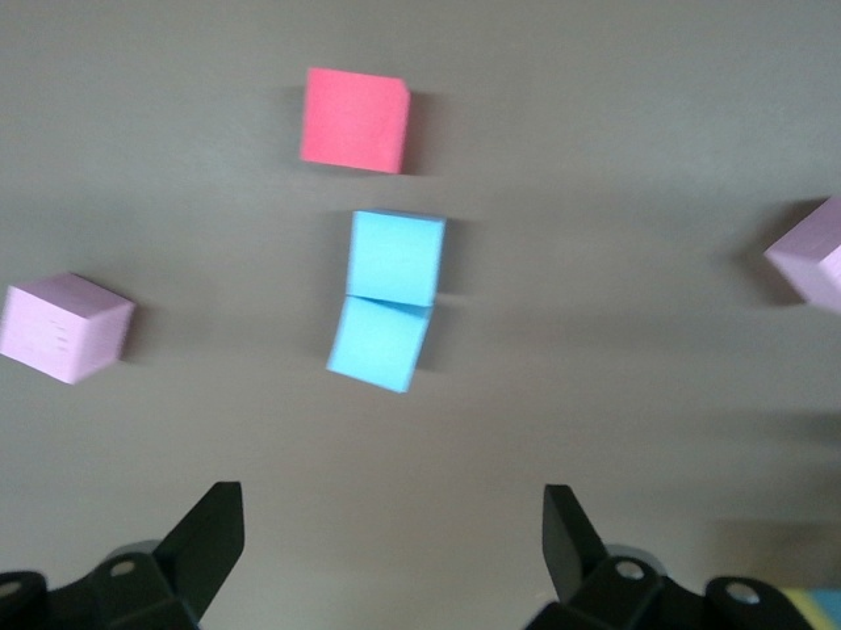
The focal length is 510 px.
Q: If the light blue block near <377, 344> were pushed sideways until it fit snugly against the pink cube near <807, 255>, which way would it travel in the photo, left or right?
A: Right
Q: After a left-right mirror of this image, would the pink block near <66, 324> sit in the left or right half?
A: Right
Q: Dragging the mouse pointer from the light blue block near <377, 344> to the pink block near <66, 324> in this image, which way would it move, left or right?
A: Left
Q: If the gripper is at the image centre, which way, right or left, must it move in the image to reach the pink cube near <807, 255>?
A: Right
